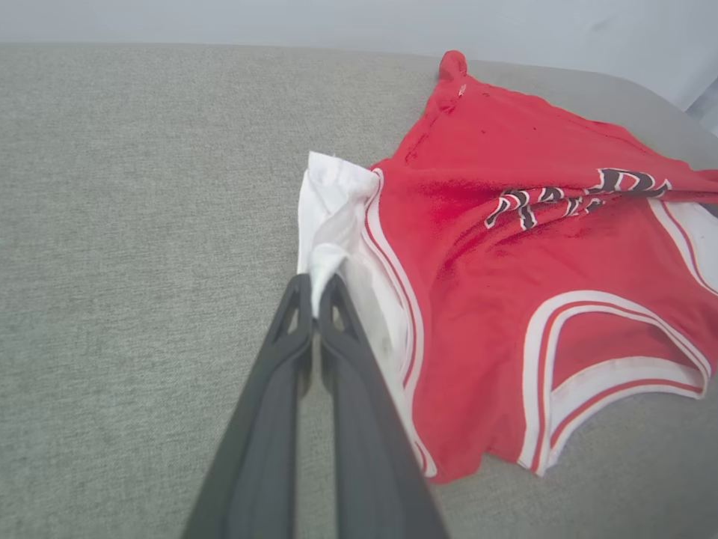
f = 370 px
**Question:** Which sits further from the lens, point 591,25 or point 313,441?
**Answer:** point 591,25

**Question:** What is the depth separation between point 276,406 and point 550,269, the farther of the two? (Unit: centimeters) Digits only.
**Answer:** 19

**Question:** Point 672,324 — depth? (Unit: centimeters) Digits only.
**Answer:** 25

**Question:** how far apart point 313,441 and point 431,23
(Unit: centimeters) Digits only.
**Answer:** 68

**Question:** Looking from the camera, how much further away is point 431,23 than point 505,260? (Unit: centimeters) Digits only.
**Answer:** 36

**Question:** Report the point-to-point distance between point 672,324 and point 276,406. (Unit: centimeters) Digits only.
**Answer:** 29

